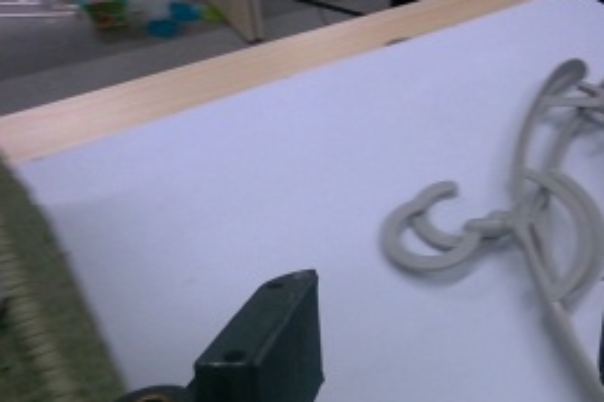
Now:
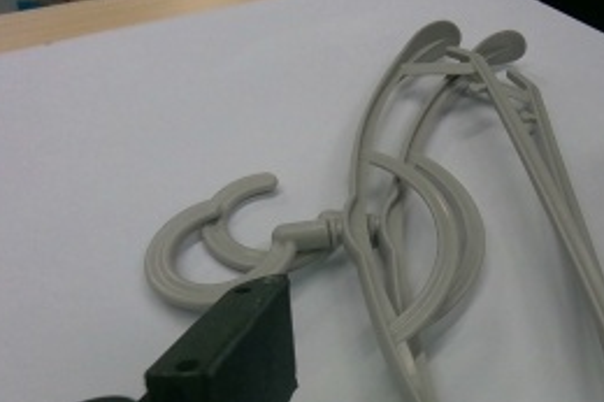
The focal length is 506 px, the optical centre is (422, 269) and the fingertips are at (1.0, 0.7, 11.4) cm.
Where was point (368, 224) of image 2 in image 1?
[526, 220]
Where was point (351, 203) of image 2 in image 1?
[517, 205]
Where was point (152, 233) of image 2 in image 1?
[379, 220]
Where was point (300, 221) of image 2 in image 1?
[482, 217]
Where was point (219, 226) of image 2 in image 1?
[423, 218]
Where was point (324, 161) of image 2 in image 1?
[487, 172]
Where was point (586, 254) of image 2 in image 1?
out of view
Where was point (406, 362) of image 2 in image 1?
[558, 314]
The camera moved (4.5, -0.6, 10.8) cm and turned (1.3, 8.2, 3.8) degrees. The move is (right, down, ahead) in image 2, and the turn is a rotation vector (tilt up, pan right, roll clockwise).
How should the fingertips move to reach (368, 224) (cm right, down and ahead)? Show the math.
In image 1: (526, 220)
Lens distortion: small
Without the rotation = (526, 220) rotated by (-1.3, -8.2, -3.8) degrees = (449, 228)
Disparity in x = 449 - 368 = 81 px
Pixels from centre = 449 - 422 = 27 px
Depth = (focal length * move right - pixels from centre * move ahead) / disparity = (506 * 4.5 - 27 * 10.8) / 81 = (2277 - 291.6) / 81 = 1985.4 / 81 = 24.5 cm
Right of the camera = (x - centre x) * depth / focal length = (368 - 422) * 24.5 / 506 = -2.6 cm
Down from the camera = (y - centre y) * depth / focal length = (224 - 269) * 24.5 / 506 = -2.2 cm
Offset = (right, down, depth) - fingertips = (-2.6, -2.2, 24.5) - (1.0, 0.7, 11.4) = (-3.6, -2.9, 13.1) cm
Between the fingers? no
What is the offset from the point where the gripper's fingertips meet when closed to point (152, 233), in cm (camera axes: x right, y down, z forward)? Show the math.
In image 1: (379, 220)
Lens distortion: small
Without the rotation = (379, 220) rotated by (-1.3, -8.2, -3.8) degrees = (302, 236)
Disparity in x = 302 - 152 = 150 px
Pixels from centre = 302 - 422 = -120 px
Depth = (focal length * move right - pixels from centre * move ahead) / disparity = (506 * 4.5 - (-120) * 10.8) / 150 = (2277 - (-1296)) / 150 = 3573 / 150 = 23.8 cm
Right of the camera = (x - centre x) * depth / focal length = (152 - 422) * 23.8 / 506 = -12.7 cm
Down from the camera = (y - centre y) * depth / focal length = (233 - 269) * 23.8 / 506 = -1.7 cm
Offset = (right, down, depth) - fingertips = (-12.7, -1.7, 23.8) - (1.0, 0.7, 11.4) = (-13.7, -2.4, 12.4) cm
Between the fingers? no
